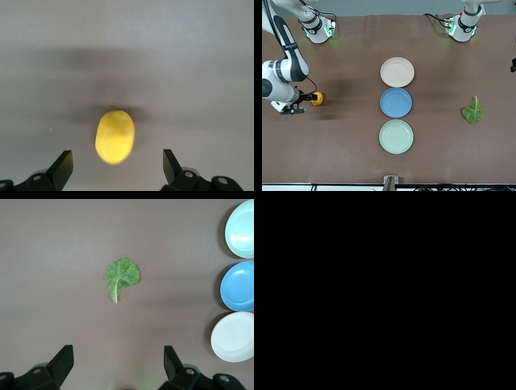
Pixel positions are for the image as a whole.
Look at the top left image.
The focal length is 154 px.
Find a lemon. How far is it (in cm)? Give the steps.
Location: (115, 136)
Edges: (110, 164), (120, 109)
Apparent size = √((120 - 110)² + (164 - 109)²) = 56 px
Actual size ≈ 8.6 cm
Distance from the camera = focal length × actual size / apparent size = 154 × 8.6 / 56 = 23.6 cm
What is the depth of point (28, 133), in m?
0.293
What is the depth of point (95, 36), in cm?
23.4
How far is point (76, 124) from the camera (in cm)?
28.3
